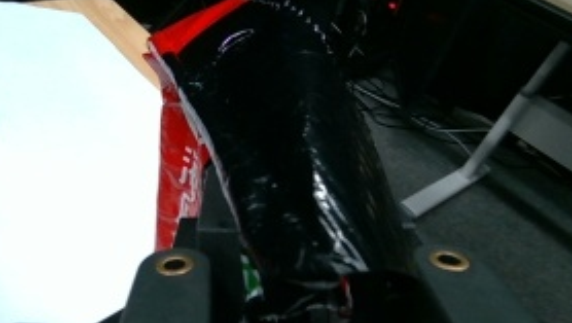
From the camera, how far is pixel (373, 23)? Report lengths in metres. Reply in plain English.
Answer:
The camera is separated from pixel (373, 23) by 1.93 metres.
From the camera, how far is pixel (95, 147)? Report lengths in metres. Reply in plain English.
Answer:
The camera is separated from pixel (95, 147) by 0.40 metres.
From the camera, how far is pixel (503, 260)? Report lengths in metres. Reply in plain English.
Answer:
The camera is separated from pixel (503, 260) by 1.45 metres.
